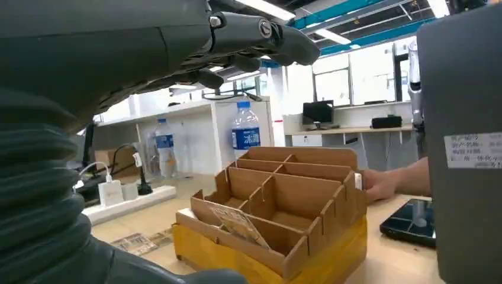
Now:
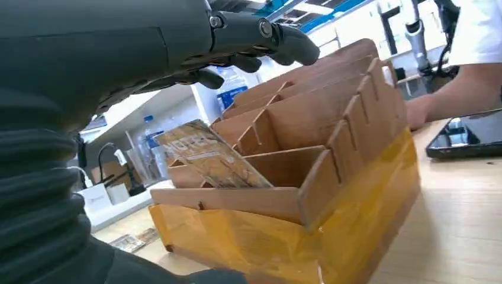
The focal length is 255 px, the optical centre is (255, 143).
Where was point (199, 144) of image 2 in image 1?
[233, 215]
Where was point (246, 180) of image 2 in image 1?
[255, 240]
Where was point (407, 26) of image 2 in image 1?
[411, 83]
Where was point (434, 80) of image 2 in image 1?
[424, 138]
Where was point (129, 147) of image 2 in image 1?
[136, 140]
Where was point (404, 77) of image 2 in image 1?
[400, 125]
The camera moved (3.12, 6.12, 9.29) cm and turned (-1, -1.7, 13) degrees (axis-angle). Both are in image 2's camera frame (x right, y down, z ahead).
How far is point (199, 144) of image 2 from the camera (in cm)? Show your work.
Same point in image 1: (233, 215)
Lens distortion: small
Without the rotation = (233, 215) rotated by (1, 1.7, -13) degrees = (257, 212)
Parallax in y = 212 - 144 = 68 px
Pixels from centre = 212 - 143 = 69 px
Depth = (focal length * move down - pixels from centre * move ahead) / parallax = (255 * 6.12 - 69 * 9.29) / 68 = (1560.6 - 641.01) / 68 = 919.59 / 68 = 13.5 cm
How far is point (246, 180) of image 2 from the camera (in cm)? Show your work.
Same point in image 1: (255, 240)
Lens distortion: small
Without the rotation = (255, 240) rotated by (1, 1.7, -13) degrees = (284, 232)
Parallax in y = 232 - 180 = 52 px
Pixels from centre = 232 - 143 = 89 px
Depth = (focal length * move down - pixels from centre * move ahead) / parallax = (255 * 6.12 - 89 * 9.29) / 52 = (1560.6 - 826.81) / 52 = 733.79 / 52 = 14.1 cm
